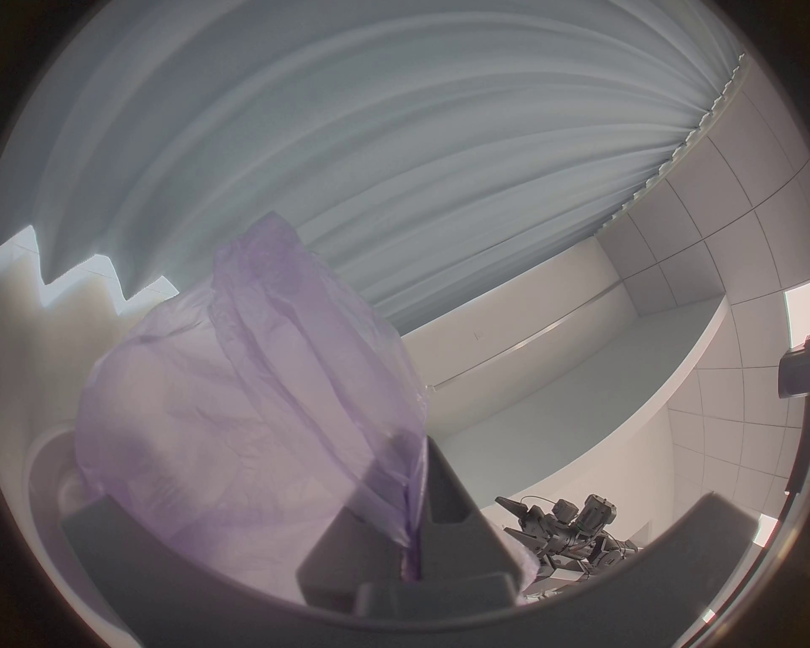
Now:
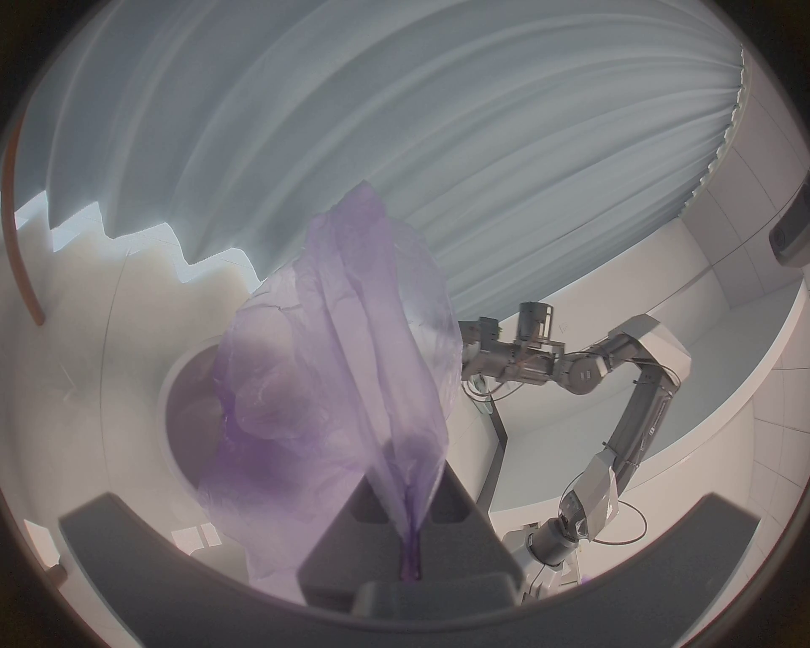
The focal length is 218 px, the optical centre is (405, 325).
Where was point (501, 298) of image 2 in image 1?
[414, 310]
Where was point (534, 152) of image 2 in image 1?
[469, 161]
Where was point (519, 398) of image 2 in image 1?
[436, 405]
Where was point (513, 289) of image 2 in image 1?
[426, 301]
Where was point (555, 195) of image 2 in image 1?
[482, 210]
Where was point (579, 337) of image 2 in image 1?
[492, 345]
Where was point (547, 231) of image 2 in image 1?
[468, 246]
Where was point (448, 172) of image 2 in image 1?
[364, 171]
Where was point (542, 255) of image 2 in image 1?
[460, 269]
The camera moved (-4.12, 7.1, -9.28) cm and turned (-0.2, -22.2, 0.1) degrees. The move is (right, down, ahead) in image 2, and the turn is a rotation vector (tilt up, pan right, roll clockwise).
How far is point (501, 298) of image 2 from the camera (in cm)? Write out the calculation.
Same point in image 1: (414, 310)
Lens distortion: small
Corrected for the turn = (414, 310) rotated by (0.2, 22.2, -0.1) degrees = (505, 308)
Shift in y = 308 − 298 = 10 px
Pixels from centre = 308 − 325 = -17 px
Depth = (focal length × move down − pixels from centre × move ahead) ÷ shift = (218 × 7.1 − (-17) × (-9.28)) ÷ 10 = (1547.8 − 157.76) ÷ 10 = 1390.04 ÷ 10 = 139.0 cm
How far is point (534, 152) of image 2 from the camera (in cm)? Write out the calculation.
Same point in image 1: (469, 161)
Lens distortion: too large to triangulate
Estimated depth ≈ 44.3 cm
